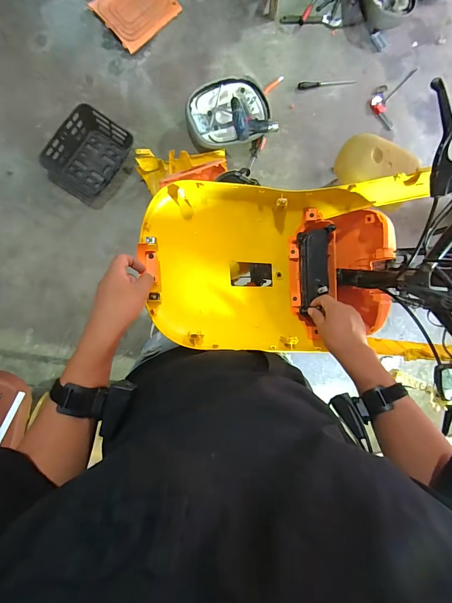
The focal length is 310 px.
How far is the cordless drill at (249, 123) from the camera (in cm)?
130.7
